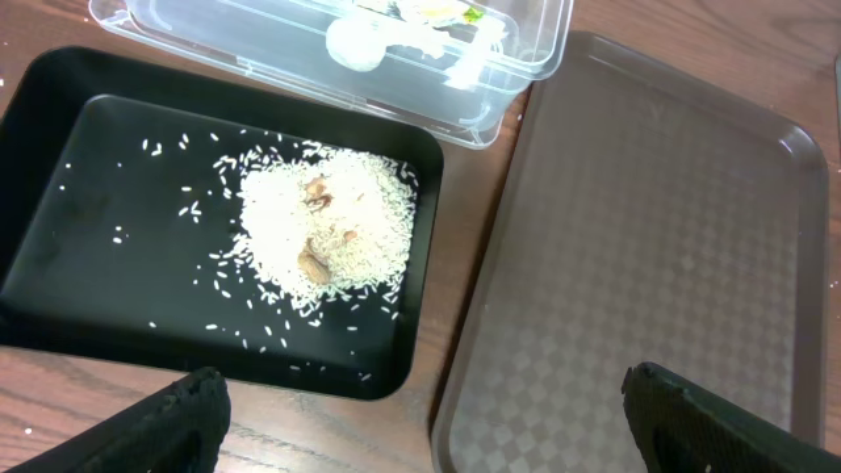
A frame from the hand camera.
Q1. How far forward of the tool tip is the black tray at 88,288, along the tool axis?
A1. Still 162mm.

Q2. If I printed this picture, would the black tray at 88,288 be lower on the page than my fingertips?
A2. No.

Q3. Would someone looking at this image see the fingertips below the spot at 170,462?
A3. No.

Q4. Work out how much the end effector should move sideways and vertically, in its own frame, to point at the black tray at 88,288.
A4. It's 218mm left and 79mm down in the gripper's frame.

